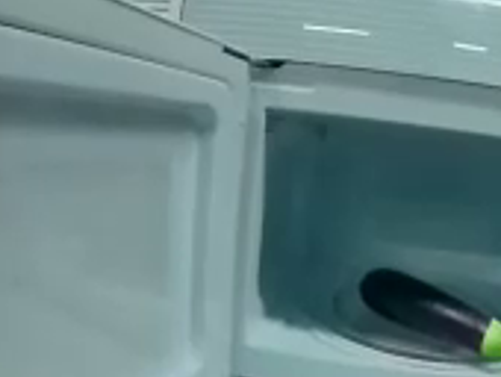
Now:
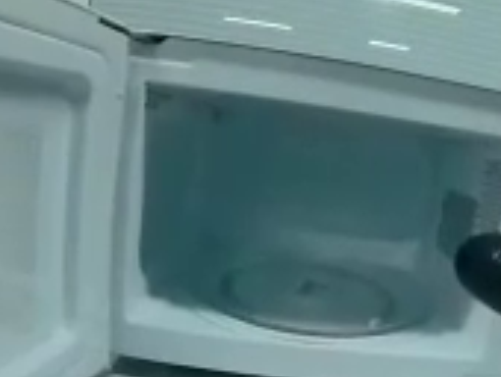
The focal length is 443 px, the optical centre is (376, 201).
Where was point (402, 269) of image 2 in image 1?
out of view
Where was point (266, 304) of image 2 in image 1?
[381, 327]
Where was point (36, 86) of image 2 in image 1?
[163, 119]
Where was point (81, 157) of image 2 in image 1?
[207, 187]
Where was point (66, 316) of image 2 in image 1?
[193, 343]
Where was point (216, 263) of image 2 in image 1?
[328, 284]
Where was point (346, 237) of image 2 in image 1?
[448, 251]
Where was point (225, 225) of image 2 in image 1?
[327, 240]
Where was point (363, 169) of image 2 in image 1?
[466, 182]
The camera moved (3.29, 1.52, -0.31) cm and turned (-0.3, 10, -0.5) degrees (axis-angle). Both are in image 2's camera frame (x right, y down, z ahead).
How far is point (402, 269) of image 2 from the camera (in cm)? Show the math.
Same point in image 1: out of view, so can't triangulate
Estimated depth: about 57.5 cm
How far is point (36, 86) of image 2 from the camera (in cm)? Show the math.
Same point in image 1: (163, 119)
Lens distortion: too large to triangulate
Estimated depth: about 19.3 cm
